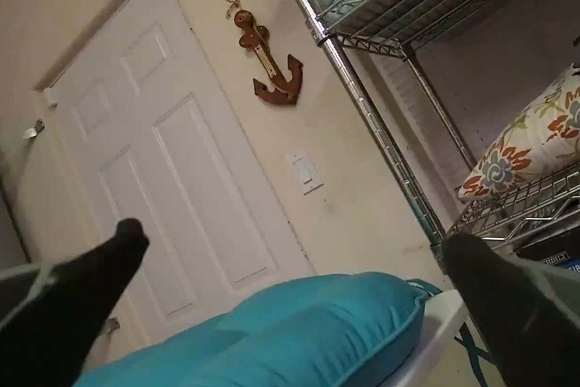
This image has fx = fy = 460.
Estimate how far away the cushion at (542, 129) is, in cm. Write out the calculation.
Real span ≈ 9.8 cm
Endpoints: (524, 110), (572, 161)
Apparent span = √((572 - 524)² + (161 - 110)²) = 70 px
Depth = focal length · real span / apparent span = 460 · 9.8 / 70 = 64.4 cm
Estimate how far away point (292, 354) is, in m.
0.346
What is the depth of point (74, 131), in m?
1.830
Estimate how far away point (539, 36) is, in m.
1.043
